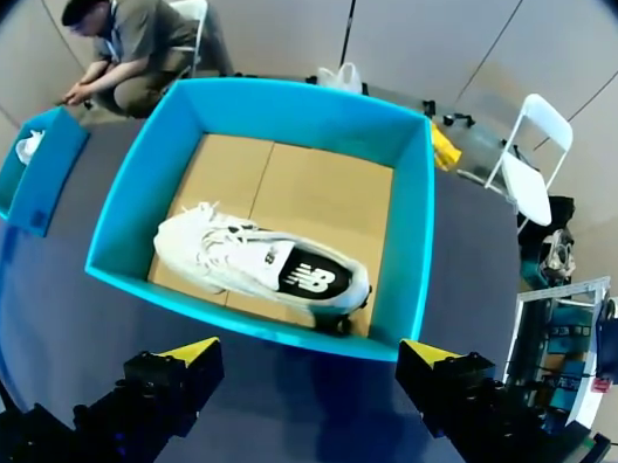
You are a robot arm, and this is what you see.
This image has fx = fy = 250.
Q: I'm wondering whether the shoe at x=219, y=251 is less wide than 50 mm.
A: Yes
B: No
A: B
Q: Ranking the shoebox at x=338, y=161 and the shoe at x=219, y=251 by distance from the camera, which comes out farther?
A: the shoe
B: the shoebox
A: B
